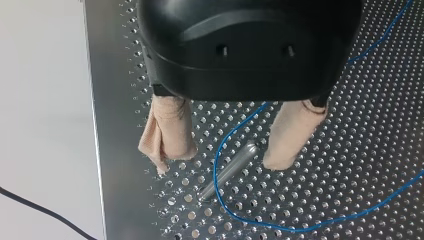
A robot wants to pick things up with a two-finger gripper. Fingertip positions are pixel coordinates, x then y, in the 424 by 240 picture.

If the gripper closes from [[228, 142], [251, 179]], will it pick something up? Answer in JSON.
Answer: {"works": true}

